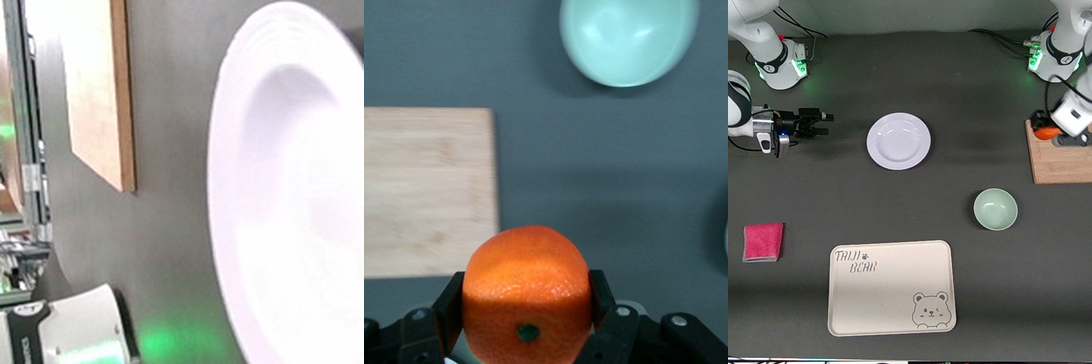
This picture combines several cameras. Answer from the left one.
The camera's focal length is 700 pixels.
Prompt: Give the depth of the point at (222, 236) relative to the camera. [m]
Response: 0.448 meters.

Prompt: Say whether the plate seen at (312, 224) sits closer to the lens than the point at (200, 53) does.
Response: Yes.

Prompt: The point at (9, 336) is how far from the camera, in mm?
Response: 884 millimeters.

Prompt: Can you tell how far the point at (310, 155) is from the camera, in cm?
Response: 37.3 centimeters.

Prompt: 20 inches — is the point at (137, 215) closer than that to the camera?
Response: No.

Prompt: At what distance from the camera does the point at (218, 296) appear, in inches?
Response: 22.2 inches.

